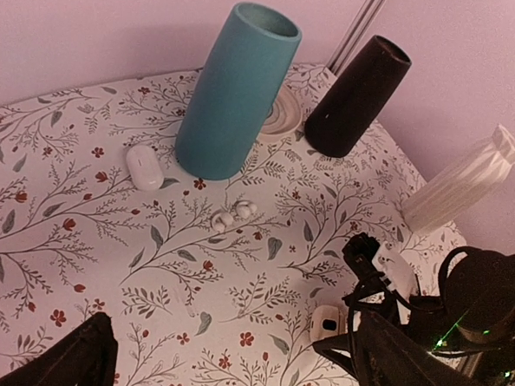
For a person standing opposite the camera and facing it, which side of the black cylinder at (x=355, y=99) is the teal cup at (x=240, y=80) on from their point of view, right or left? Right.
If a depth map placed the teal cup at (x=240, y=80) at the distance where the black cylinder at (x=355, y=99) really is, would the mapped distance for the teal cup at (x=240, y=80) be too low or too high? Too high.
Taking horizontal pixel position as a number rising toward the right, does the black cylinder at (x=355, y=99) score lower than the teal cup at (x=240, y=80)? No.
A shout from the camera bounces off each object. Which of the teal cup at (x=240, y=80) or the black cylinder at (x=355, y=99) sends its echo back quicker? The teal cup.
